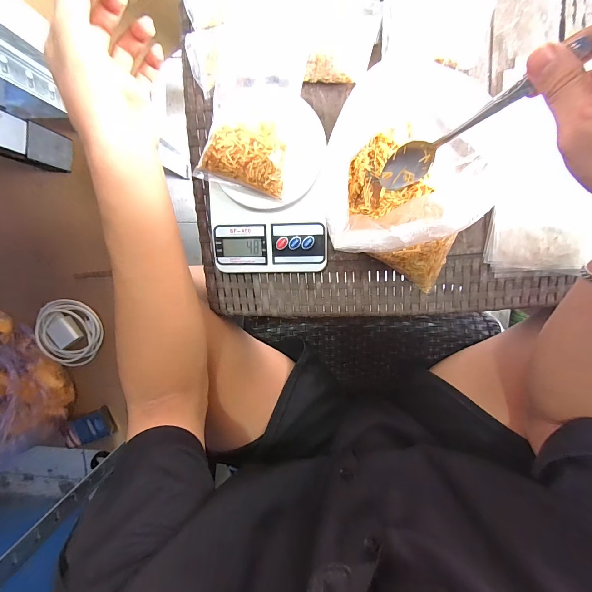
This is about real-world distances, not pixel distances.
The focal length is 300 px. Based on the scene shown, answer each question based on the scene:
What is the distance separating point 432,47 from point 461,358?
1.224 ft

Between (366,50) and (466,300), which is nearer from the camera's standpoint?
(366,50)

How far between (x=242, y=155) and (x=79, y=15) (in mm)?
135

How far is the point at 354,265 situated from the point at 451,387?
0.234m

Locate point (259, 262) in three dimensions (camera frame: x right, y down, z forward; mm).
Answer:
(-42, -38, 345)

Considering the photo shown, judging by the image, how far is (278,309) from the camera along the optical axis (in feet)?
1.205

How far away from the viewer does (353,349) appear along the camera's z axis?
1.631 ft

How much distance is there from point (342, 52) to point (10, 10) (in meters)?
0.339

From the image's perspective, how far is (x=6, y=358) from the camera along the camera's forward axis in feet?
1.669

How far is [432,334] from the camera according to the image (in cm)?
47.2

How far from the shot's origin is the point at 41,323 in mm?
517

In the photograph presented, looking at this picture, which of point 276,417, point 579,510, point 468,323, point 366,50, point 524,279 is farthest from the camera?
point 468,323

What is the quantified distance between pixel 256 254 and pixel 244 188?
0.071 meters

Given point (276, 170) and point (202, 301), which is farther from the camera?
point (202, 301)

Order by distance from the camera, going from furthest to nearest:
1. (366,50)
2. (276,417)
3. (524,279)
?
(276,417) > (524,279) > (366,50)

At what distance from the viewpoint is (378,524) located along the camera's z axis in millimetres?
231

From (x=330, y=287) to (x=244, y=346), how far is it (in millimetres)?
141

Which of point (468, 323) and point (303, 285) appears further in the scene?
point (468, 323)

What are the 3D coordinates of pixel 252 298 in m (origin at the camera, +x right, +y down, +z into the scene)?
(-0.053, 0.004, 0.369)

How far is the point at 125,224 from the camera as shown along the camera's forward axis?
24.2 cm

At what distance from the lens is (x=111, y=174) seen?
0.226 metres

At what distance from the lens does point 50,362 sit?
53.0cm

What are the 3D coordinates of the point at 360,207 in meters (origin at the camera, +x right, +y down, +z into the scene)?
(0.070, -0.096, 0.328)
